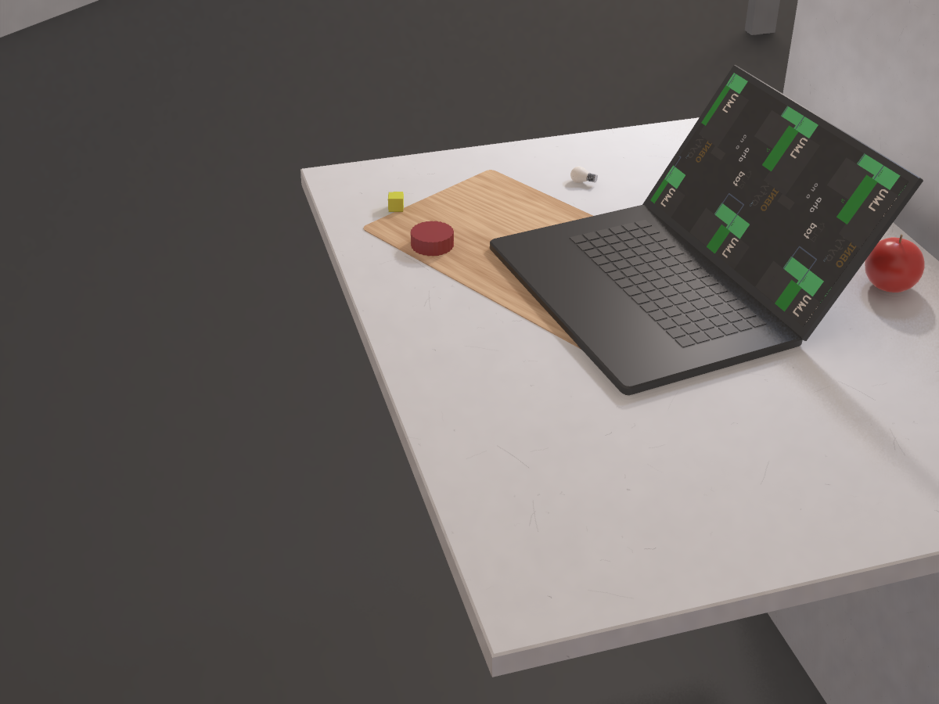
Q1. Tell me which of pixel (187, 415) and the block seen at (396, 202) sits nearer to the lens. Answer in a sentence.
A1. Pretty sure it's the block seen at (396, 202).

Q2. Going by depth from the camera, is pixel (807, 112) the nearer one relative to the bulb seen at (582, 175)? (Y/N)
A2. Y

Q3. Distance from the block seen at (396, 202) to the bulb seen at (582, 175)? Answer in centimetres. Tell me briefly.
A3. About 26 centimetres.

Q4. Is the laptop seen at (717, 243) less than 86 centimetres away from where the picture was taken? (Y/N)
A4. N

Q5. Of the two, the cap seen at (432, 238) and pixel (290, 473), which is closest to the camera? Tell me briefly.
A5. Should be the cap seen at (432, 238).

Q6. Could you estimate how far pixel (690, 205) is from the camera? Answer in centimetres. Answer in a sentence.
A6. Its depth is about 153 centimetres.

